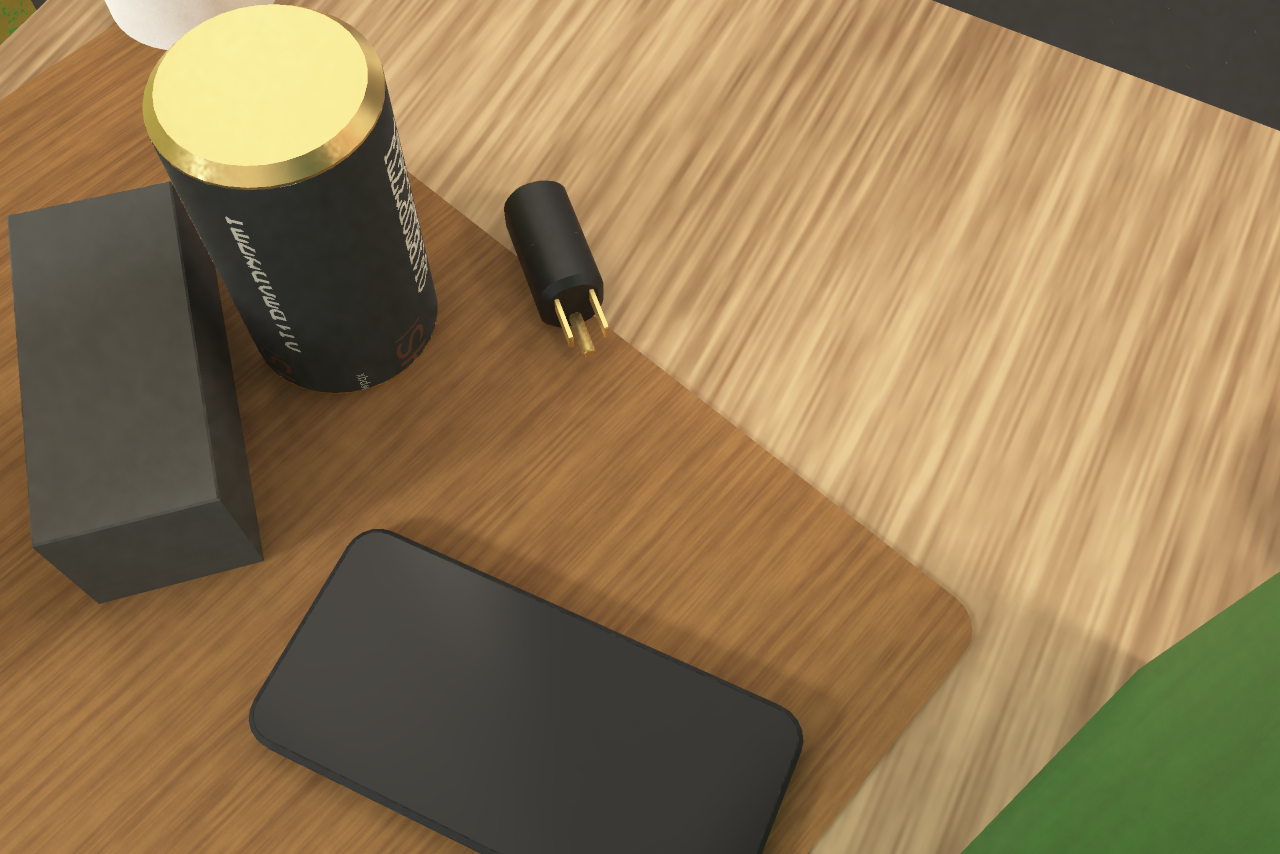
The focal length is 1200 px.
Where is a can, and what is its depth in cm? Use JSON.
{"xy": [298, 191], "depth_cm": 32.1}
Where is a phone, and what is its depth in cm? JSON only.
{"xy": [517, 717], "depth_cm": 36.4}
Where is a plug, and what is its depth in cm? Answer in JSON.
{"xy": [556, 260], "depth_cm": 41.3}
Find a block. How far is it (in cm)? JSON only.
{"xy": [128, 396], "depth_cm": 36.2}
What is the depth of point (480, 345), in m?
0.432
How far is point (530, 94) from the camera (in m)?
0.488
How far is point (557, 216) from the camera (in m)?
0.422
